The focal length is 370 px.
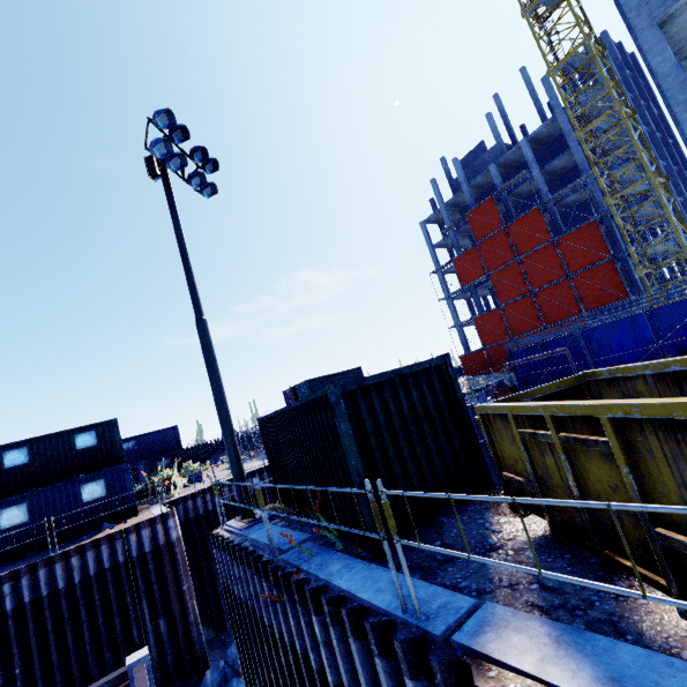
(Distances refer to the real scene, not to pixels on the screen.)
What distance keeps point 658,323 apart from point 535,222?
102 feet

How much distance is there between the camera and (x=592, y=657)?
8.81 ft

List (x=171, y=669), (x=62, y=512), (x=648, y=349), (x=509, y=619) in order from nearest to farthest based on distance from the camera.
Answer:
(x=509, y=619) → (x=648, y=349) → (x=171, y=669) → (x=62, y=512)

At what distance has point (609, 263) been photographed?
111ft

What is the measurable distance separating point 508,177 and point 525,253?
41.9 feet

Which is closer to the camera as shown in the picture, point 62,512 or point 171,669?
point 171,669

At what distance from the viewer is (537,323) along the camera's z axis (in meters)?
39.8

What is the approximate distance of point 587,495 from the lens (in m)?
3.62

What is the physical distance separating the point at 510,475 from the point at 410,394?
1.93 meters

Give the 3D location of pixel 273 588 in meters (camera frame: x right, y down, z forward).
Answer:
(-1.21, 4.22, 6.34)

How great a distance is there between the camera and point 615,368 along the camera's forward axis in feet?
16.5

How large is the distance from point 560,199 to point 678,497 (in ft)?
144

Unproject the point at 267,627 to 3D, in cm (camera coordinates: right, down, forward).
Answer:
(-145, 540, 699)

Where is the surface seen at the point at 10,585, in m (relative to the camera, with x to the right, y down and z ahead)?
(-12.12, 8.84, 13.41)

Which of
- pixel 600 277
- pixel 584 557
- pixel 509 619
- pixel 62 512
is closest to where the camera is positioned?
pixel 509 619

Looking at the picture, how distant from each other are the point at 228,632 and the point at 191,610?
544 centimetres

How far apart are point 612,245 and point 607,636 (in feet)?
150

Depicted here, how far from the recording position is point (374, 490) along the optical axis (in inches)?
220

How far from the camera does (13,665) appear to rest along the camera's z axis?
12.9m

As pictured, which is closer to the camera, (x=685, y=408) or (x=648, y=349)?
(x=685, y=408)

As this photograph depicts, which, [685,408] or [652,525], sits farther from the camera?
[652,525]

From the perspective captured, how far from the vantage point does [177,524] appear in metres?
16.8

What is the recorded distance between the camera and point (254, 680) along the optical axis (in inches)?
340
